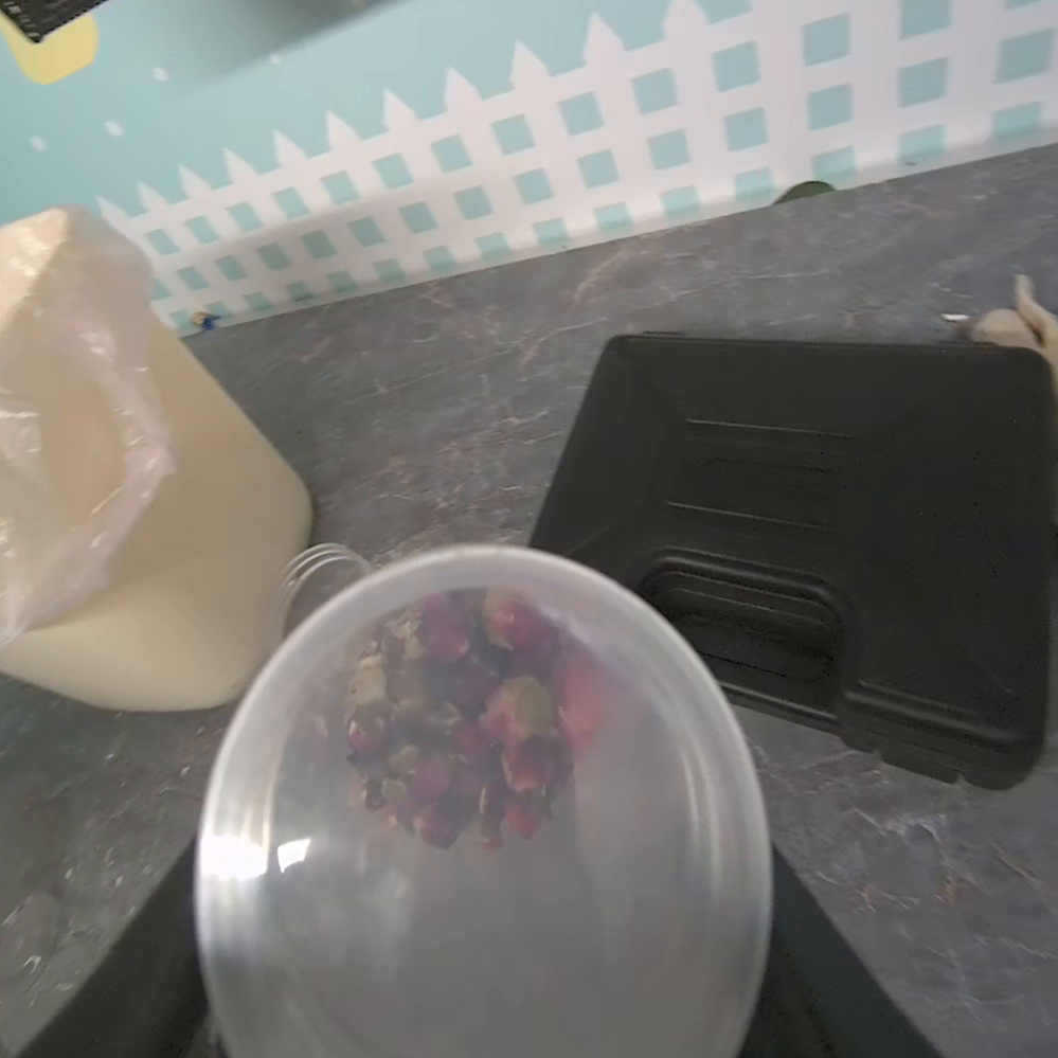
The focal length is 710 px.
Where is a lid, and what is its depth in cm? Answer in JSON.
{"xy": [812, 490], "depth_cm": 34.3}
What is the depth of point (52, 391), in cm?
33.5
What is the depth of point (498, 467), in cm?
52.0
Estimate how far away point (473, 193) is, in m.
0.655
